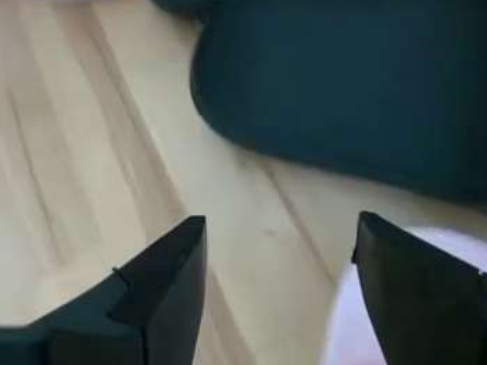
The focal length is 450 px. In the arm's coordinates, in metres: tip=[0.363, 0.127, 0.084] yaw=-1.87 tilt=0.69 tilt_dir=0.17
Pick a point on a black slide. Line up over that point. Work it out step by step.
Black slide: pixel (473, 90)
Spot straight below the gripper: (336, 247)
Error right in the picture ≈ 0.057 m
Error up in the picture ≈ 0.054 m
Picture right, in the arm's axes = (cos(yaw), sin(yaw)) = (cos(-1.87), sin(-1.87)) = (-0.295, -0.956)
Picture up, in the arm's axes = (-sin(yaw), cos(yaw)) = (0.956, -0.295)
Move = error right × picture right + error up × picture up = 0.057 × (-0.295, -0.956) + 0.054 × (0.956, -0.295) = (0.035, -0.070) m
New position = tip + move = (0.363, 0.127) + (0.035, -0.070) = (0.398, 0.057) m
Distance to move = √(0.035² + (-0.070)²) = 0.078 m
Already lined up (within 0.02 m)? 0.078 ≥ 0.02, so no
